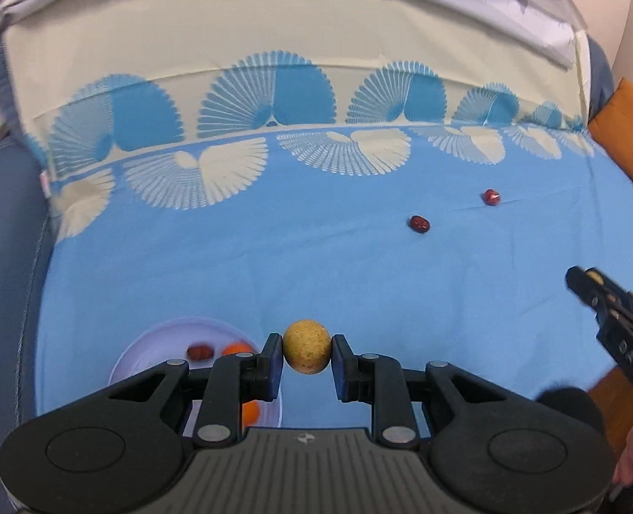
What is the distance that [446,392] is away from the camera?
0.075 meters

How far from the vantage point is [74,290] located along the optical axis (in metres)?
0.371

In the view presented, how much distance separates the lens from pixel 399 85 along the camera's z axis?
611 mm

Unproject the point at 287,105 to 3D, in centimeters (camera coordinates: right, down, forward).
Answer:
(-5.7, -29.8, 56.9)

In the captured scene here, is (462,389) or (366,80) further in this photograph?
(366,80)

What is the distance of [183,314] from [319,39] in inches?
21.01

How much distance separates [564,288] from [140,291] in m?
0.693

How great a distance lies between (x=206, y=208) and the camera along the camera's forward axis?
1.602ft

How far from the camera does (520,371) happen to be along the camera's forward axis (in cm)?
34.5

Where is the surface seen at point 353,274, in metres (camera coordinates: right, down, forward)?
(0.051, 0.024, 0.431)

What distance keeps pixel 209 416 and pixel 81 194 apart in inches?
24.07

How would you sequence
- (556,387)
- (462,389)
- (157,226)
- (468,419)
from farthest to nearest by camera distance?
(157,226) → (556,387) → (462,389) → (468,419)

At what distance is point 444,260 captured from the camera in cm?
45.5

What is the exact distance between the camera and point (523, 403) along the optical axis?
0.061 m

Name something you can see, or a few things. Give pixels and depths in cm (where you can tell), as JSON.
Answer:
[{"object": "dark red fruit", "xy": [199, 351], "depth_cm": 32.8}, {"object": "round yellow-brown fruit", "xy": [307, 346], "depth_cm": 13.3}, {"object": "orange cushion", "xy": [626, 122]}, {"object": "orange fruit", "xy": [237, 348]}, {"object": "blue cloth", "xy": [274, 257], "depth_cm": 44.2}, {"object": "white plate", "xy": [156, 337], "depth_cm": 33.0}]

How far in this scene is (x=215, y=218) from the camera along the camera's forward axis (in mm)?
478

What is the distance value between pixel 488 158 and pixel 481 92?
21.3cm

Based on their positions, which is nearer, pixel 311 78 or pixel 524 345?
pixel 524 345
